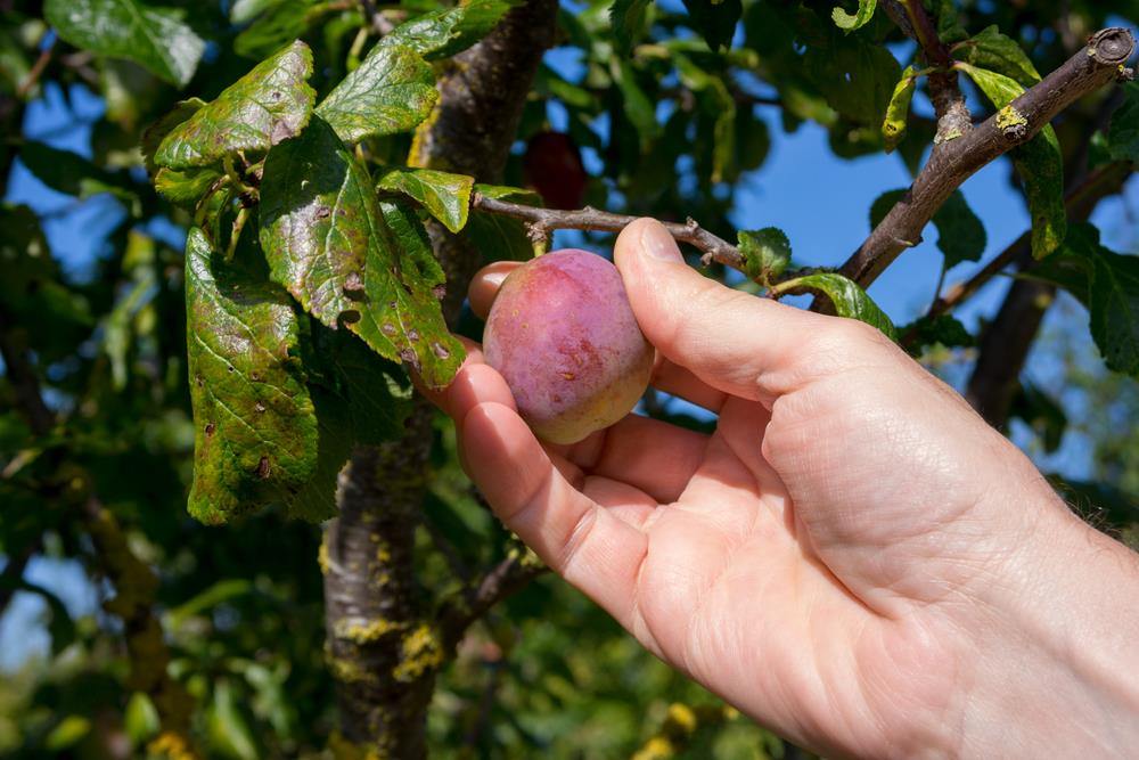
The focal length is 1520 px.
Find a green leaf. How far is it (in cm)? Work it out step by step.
Position in the image: (243, 387)
Edge pixels: (197, 228), (256, 506)
Span in pixels = √((256 − 197)² + (506 − 228)²) = 284 px
True span ≈ 6.7 cm
Distance = focal length × true span / span in pixels = 1520 × 6.7 / 284 = 35.9 cm
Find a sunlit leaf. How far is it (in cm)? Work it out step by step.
Position in the image: (246, 113)
Edge pixels: (160, 165), (311, 72)
Span in pixels = √((311 − 160)² + (165 − 72)²) = 177 px
True span ≈ 4.1 cm
Distance = focal length × true span / span in pixels = 1520 × 4.1 / 177 = 35.2 cm
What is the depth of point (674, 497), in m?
0.487
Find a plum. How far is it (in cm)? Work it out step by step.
Position in the image: (567, 344)
Edge pixels: (547, 253), (588, 433)
Span in pixels = √((588 − 547)² + (433 − 253)²) = 185 px
True span ≈ 5.1 cm
Distance = focal length × true span / span in pixels = 1520 × 5.1 / 185 = 41.9 cm
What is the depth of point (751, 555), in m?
0.452
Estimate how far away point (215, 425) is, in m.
0.362
